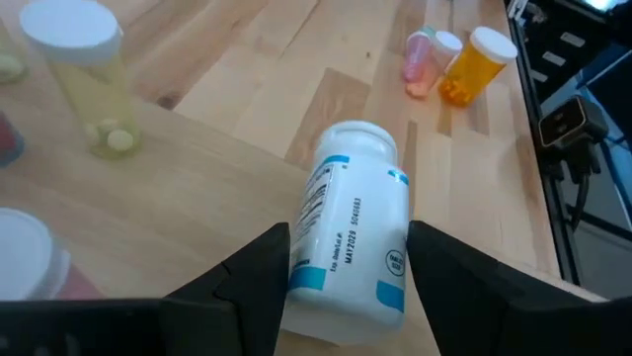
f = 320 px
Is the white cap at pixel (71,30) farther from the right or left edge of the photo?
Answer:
right
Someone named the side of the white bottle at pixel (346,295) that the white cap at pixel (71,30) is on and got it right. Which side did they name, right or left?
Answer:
left
